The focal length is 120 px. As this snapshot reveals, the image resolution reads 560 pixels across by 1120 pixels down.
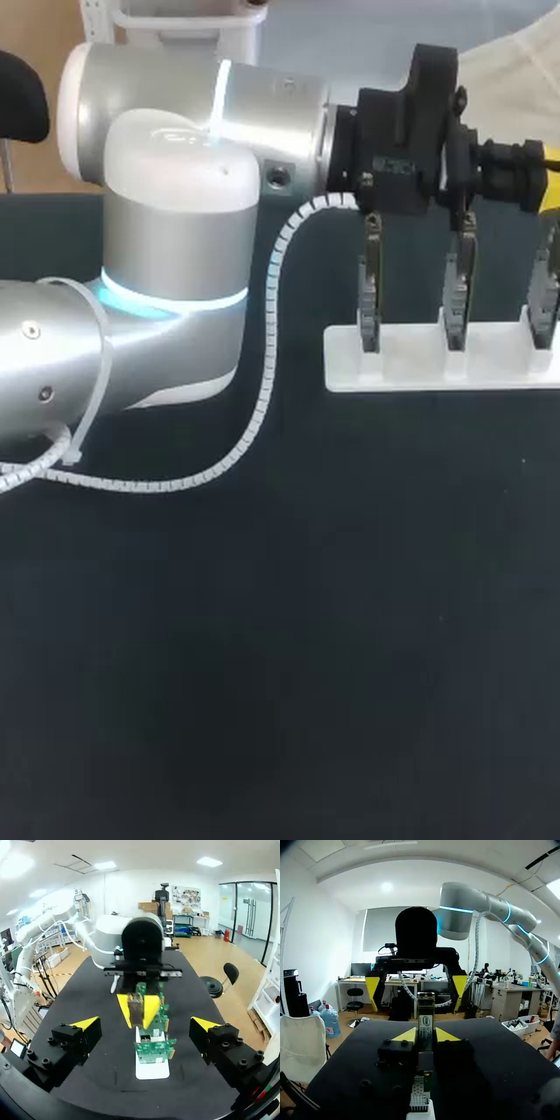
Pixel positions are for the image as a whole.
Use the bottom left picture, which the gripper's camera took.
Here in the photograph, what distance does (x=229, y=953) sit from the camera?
2488 millimetres

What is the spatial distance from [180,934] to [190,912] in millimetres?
944

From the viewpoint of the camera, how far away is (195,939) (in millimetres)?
3303

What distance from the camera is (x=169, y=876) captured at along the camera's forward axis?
8.988ft

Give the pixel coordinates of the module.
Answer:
[137,1010]

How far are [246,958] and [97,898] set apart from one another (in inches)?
184.72

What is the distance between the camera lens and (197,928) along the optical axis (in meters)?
3.515

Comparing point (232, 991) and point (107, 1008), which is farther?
point (232, 991)

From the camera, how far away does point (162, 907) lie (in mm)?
1999

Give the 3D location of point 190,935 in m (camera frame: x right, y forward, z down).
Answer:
(1.559, 3.438, -1.377)

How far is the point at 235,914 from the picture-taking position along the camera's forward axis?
2.719 meters

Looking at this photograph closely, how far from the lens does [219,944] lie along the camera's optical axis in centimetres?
296.8

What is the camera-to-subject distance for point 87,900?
3163 millimetres

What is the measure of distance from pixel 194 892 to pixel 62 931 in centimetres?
501.9

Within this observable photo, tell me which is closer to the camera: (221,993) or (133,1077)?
(133,1077)

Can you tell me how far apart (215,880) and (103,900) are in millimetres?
3927

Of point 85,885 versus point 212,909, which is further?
point 212,909

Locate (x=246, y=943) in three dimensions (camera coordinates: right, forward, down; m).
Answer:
(3.288, 2.636, -1.104)
